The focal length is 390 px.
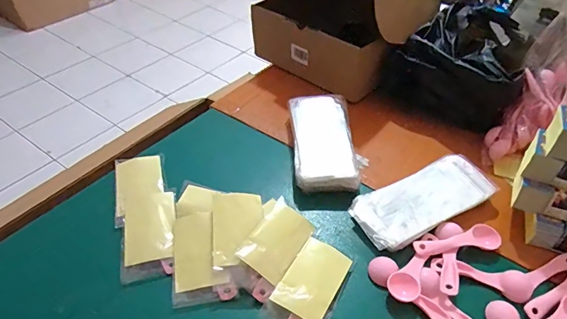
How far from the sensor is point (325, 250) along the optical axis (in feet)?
1.521

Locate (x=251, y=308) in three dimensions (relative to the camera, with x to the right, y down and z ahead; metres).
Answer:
(-0.035, 0.164, 0.427)

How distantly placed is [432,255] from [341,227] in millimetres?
118

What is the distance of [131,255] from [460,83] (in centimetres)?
54.8

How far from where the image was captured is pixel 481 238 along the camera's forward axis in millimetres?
474

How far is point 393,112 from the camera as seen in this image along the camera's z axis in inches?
26.50

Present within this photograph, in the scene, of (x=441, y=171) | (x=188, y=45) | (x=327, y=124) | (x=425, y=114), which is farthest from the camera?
(x=188, y=45)

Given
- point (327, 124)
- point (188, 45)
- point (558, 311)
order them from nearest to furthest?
point (558, 311) < point (327, 124) < point (188, 45)

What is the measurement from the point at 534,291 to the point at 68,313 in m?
0.523

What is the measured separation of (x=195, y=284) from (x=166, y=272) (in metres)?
0.042

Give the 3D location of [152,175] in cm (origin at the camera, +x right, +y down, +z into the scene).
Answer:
(-17.5, 2.2, 54.1)

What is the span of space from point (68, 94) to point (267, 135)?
5.990 ft

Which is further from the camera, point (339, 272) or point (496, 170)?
point (496, 170)

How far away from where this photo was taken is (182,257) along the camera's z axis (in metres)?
0.455

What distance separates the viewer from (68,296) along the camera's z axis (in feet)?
1.436

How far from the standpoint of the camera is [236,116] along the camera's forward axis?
2.215 ft

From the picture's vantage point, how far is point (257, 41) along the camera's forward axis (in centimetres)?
79.1

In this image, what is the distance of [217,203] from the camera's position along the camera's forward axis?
48.3 centimetres

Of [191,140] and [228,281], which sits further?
[191,140]

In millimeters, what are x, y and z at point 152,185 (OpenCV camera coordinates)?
(-170, 36, 526)

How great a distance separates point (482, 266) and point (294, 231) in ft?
0.759

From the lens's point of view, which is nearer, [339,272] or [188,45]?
[339,272]

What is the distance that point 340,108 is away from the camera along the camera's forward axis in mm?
620
